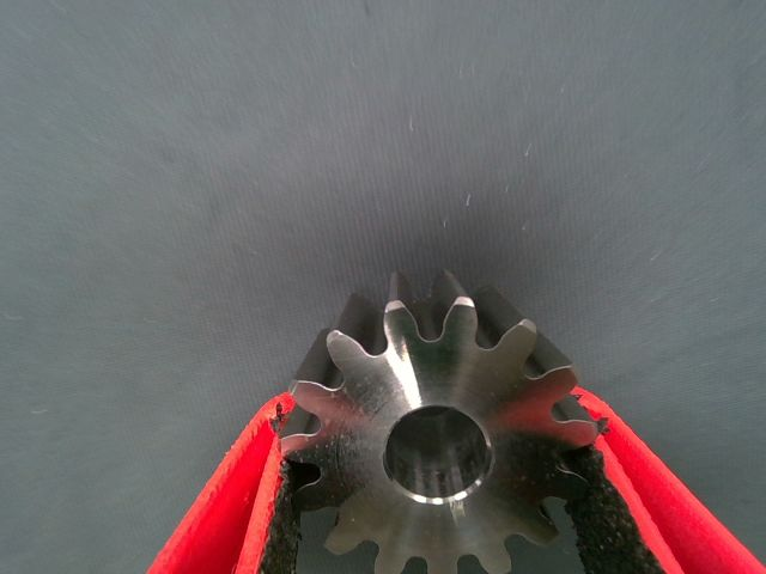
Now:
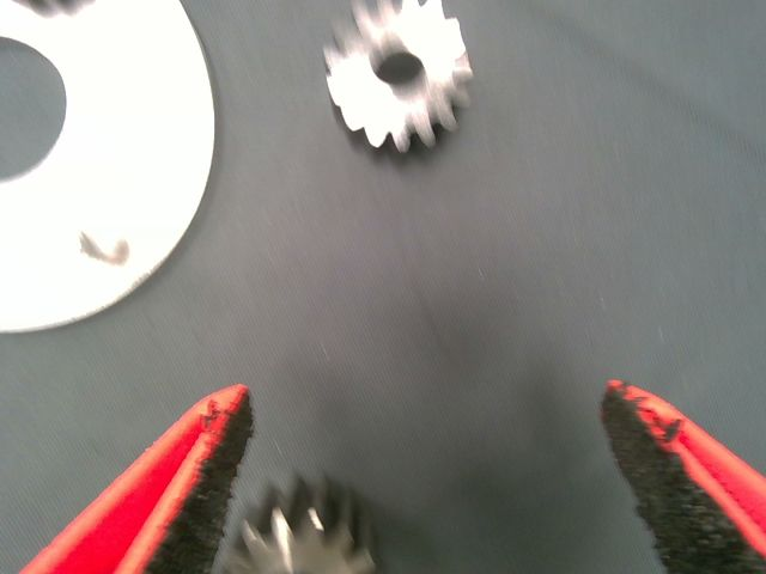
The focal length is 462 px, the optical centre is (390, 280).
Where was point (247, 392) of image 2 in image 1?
on the gripper
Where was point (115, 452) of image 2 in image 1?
[145, 134]
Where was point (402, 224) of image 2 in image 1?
out of view
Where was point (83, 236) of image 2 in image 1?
out of view
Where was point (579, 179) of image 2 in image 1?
out of view
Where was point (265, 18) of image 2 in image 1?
out of view
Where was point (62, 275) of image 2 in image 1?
out of view
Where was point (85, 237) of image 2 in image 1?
out of view
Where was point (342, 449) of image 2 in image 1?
[509, 220]
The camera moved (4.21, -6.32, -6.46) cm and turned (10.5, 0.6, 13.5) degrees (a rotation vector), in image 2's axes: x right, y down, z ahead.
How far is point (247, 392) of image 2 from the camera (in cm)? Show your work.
Match in image 1: it moves with the camera, so can't triangulate
Estimated depth ≈ 9.4 cm
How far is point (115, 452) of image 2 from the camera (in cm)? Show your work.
Match in image 1: (145, 134)
Lens distortion: small
With the camera's turn undone = (145, 134) rotated by (-10.5, -0.6, -13.5) degrees = (129, 281)
Parallax in y = 281 − 452 = -171 px
Pixels from centre = 281 − 280 = 1 px
Depth = (focal length × move down − pixels from centre × move ahead) ÷ parallax = (462 × (-6.32) − 1 × (-6.46)) ÷ (-171) = (-2919.84 − (-6.46)) ÷ (-171) = -2913.38 ÷ (-171) = 17.0 cm
